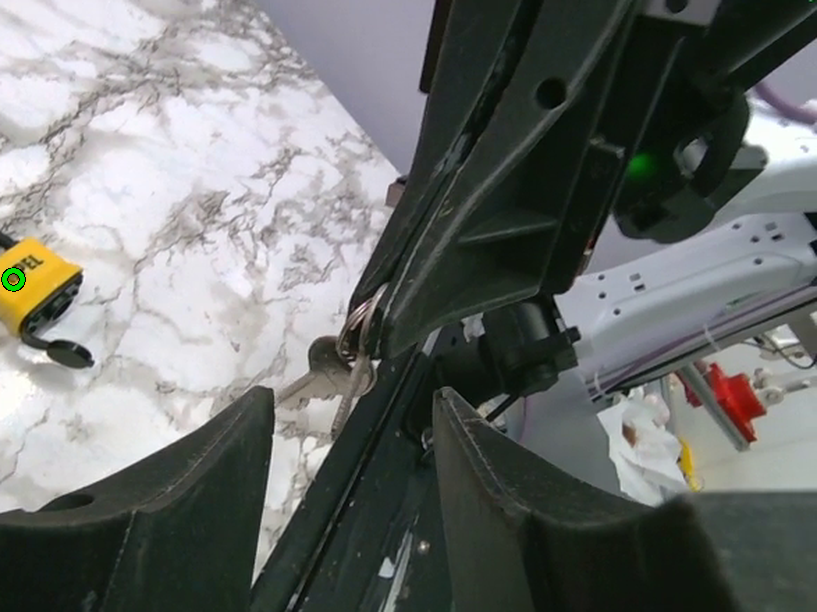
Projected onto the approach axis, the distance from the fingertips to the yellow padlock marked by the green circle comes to 5 inches.
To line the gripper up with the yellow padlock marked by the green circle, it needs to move 8 inches to the left.
